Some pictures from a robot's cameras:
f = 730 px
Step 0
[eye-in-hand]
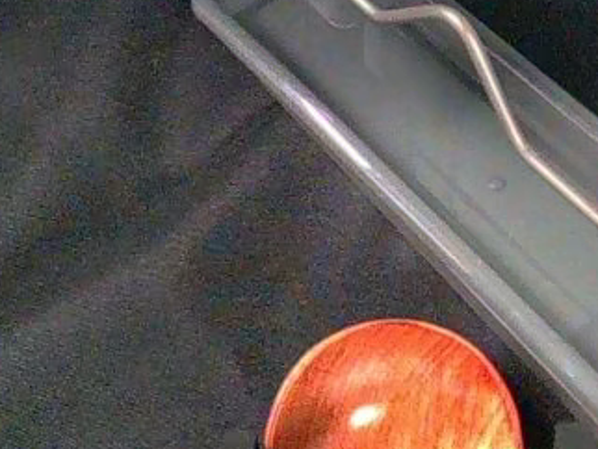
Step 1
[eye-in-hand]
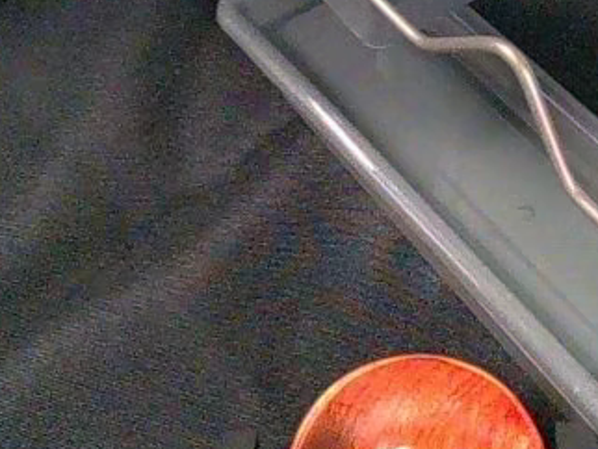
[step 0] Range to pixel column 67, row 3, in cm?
26.3
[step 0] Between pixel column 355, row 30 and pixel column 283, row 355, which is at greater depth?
pixel column 355, row 30
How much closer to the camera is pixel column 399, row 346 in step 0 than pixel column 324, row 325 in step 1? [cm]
3.8
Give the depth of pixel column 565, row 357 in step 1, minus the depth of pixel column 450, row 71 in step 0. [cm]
-5.2
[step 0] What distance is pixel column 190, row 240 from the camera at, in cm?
21.9
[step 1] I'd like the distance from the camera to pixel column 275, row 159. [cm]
22.7
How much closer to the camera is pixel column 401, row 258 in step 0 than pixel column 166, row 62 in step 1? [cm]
3.2
